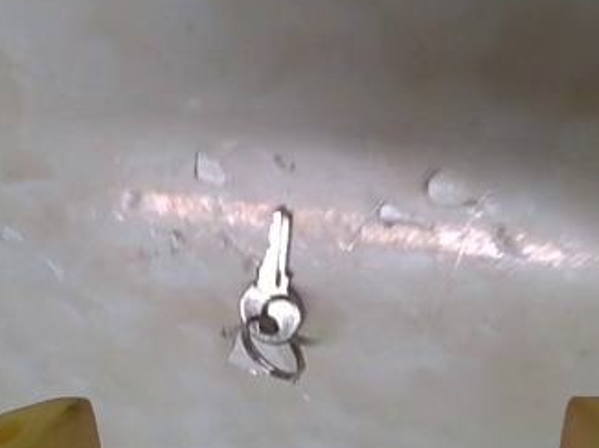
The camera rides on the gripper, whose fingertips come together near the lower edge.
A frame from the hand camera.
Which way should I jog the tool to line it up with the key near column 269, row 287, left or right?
left
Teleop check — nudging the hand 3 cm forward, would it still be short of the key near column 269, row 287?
yes
